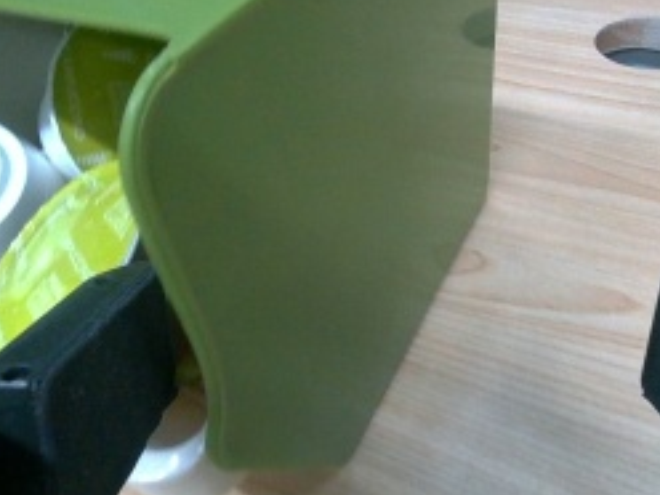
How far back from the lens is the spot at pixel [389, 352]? 16.7 centimeters
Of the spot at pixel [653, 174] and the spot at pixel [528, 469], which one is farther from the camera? the spot at pixel [653, 174]
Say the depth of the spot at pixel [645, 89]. 25.5 centimeters
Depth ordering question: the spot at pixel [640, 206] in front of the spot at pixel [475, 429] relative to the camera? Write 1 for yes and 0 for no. 0
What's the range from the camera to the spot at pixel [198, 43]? 7.0 centimeters
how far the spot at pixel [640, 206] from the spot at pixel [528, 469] 11.2 centimeters
